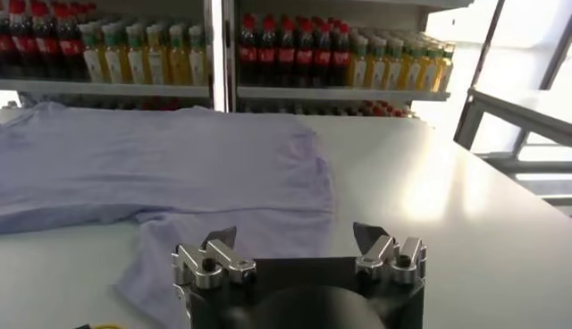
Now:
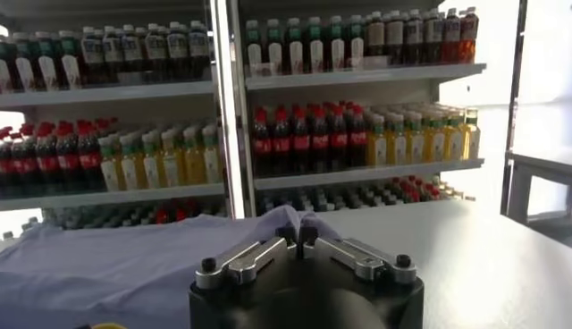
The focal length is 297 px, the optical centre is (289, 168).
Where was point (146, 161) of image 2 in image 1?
[130, 55]
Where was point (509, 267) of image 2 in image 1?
[428, 164]
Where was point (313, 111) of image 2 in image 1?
[301, 24]
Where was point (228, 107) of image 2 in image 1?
[215, 10]
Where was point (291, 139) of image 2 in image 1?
[276, 51]
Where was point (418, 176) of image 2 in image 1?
[390, 103]
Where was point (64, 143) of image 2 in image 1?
[41, 24]
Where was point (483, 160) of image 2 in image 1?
[449, 94]
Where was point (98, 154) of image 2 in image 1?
[80, 41]
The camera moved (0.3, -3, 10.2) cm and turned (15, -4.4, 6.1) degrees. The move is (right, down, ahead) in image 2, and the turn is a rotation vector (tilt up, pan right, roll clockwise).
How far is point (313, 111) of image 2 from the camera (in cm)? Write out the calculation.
In image 1: (301, 24)
Lens distortion: small
With the camera's turn undone = (301, 24) rotated by (-15, 4.4, -6.1) degrees = (312, 109)
Disparity in y = 109 - 111 = -2 px, too small to triangulate
Depth ~ 114.1 cm
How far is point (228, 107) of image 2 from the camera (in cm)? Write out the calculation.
In image 1: (215, 10)
Lens distortion: small
With the camera's turn undone = (215, 10) rotated by (-15, 4.4, -6.1) degrees = (234, 107)
Disparity in x = 234 - 228 = 6 px, too small to triangulate
Depth ~ 91.1 cm
